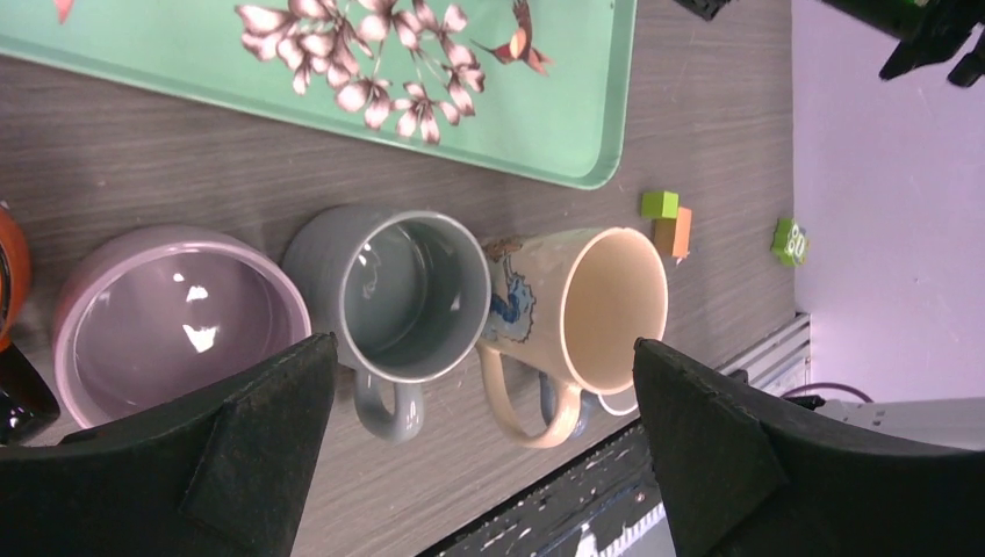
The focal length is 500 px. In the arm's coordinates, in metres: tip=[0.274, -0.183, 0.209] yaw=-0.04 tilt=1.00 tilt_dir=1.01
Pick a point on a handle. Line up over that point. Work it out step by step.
Handle: pixel (395, 426)
Going straight down, the gripper lands at: (344, 309)
Gap right in the picture: about 0.035 m
Gap up in the picture: about -0.069 m
Picture right, in the arm's axes = (cos(yaw), sin(yaw)) = (cos(-0.04), sin(-0.04)) = (0.999, -0.040)
Picture up, in the arm's axes = (-sin(yaw), cos(yaw)) = (0.040, 0.999)
Move = gap right * picture right + gap up * picture up = 0.035 * (0.999, -0.040) + (-0.069) * (0.040, 0.999) = (0.032, -0.070) m
Target = tip + move = (0.274, -0.183) + (0.032, -0.070) = (0.306, -0.253) m
Distance to move = sqrt(0.032^2 + (-0.070)^2) = 0.077 m
Lined up already (within 0.02 m)? 0.077 >= 0.02, so no
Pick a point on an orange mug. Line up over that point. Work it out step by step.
Orange mug: pixel (29, 405)
Going straight down, the gripper lands at: (344, 309)
Gap right in the picture: about -0.113 m
Gap up in the picture: about -0.032 m
Picture right, in the arm's axes = (cos(yaw), sin(yaw)) = (cos(-0.04), sin(-0.04)) = (0.999, -0.040)
Picture up, in the arm's axes = (-sin(yaw), cos(yaw)) = (0.040, 0.999)
Move = gap right * picture right + gap up * picture up = -0.113 * (0.999, -0.040) + (-0.032) * (0.040, 0.999) = (-0.114, -0.027) m
Target = tip + move = (0.274, -0.183) + (-0.114, -0.027) = (0.160, -0.210) m
Distance to move = sqrt((-0.114)^2 + (-0.027)^2) = 0.117 m
Lined up already (within 0.02 m)? 0.117 >= 0.02, so no
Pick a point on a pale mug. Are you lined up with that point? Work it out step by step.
Pale mug: pixel (610, 306)
Going straight down, the gripper lands at: (344, 309)
Gap right in the picture: about 0.168 m
Gap up in the picture: about -0.007 m
Picture right, in the arm's axes = (cos(yaw), sin(yaw)) = (cos(-0.04), sin(-0.04)) = (0.999, -0.040)
Picture up, in the arm's axes = (-sin(yaw), cos(yaw)) = (0.040, 0.999)
Move = gap right * picture right + gap up * picture up = 0.168 * (0.999, -0.040) + (-0.007) * (0.040, 0.999) = (0.168, -0.014) m
Target = tip + move = (0.274, -0.183) + (0.168, -0.014) = (0.442, -0.197) m
Distance to move = sqrt(0.168^2 + (-0.014)^2) = 0.169 m
Lined up (within 0.02 m)? 0.169 >= 0.02, so no
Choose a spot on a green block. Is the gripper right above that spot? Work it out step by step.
Green block: pixel (658, 208)
Going straight down, the gripper lands at: (344, 309)
Gap right in the picture: about 0.339 m
Gap up in the picture: about 0.072 m
Picture right, in the arm's axes = (cos(yaw), sin(yaw)) = (cos(-0.04), sin(-0.04)) = (0.999, -0.040)
Picture up, in the arm's axes = (-sin(yaw), cos(yaw)) = (0.040, 0.999)
Move = gap right * picture right + gap up * picture up = 0.339 * (0.999, -0.040) + 0.072 * (0.040, 0.999) = (0.342, 0.058) m
Target = tip + move = (0.274, -0.183) + (0.342, 0.058) = (0.616, -0.125) m
Distance to move = sqrt(0.342^2 + 0.058^2) = 0.347 m
Lined up (within 0.02 m)? 0.347 >= 0.02, so no
